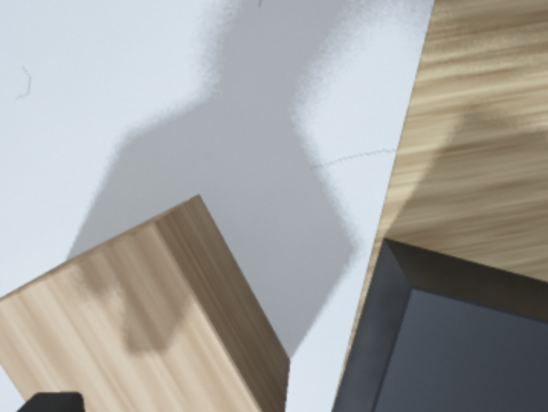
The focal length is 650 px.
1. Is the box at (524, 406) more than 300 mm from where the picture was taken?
No.
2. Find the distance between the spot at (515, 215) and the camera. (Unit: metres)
Around 0.193 m.
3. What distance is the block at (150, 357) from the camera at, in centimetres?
I'd say 14.4 cm.
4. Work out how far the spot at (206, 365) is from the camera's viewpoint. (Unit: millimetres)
Its depth is about 144 mm.
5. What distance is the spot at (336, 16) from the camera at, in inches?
The spot at (336, 16) sits about 7.3 in away.
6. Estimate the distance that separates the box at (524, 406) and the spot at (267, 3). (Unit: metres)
They're about 0.126 m apart.
